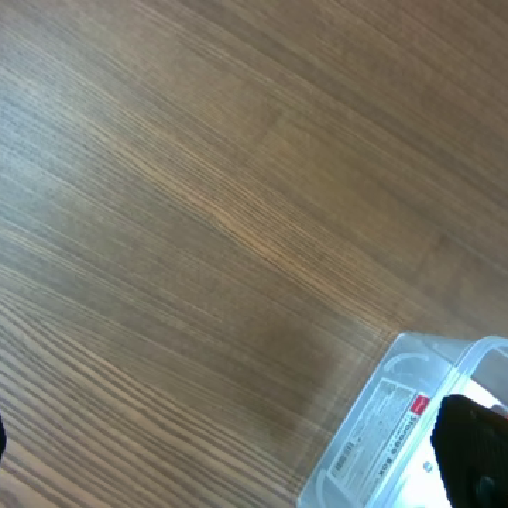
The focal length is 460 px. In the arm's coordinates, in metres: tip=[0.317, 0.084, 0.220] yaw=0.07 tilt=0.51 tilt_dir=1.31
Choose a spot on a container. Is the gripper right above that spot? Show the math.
Container: at (377, 467)
Going straight down, the gripper lands at: (161, 310)
Offset right in the image ≈ 0.125 m
Offset up in the image ≈ -0.088 m
Image right, in the arm's axes = (cos(yaw), sin(yaw)) = (cos(0.07), sin(0.07)) = (0.998, 0.070)
Image up, in the arm's axes = (-sin(yaw), cos(yaw)) = (-0.070, 0.998)
Move = offset right * image right + offset up * image up = 0.125 * (0.998, 0.070) + (-0.088) * (-0.070, 0.998) = (0.131, -0.079) m
Target = tip + move = (0.317, 0.084) + (0.131, -0.079) = (0.448, 0.005) m
Length of the move = sqrt(0.131^2 + (-0.079)^2) = 0.153 m
Lined up (within 0.02 m)? 0.153 >= 0.02, so no
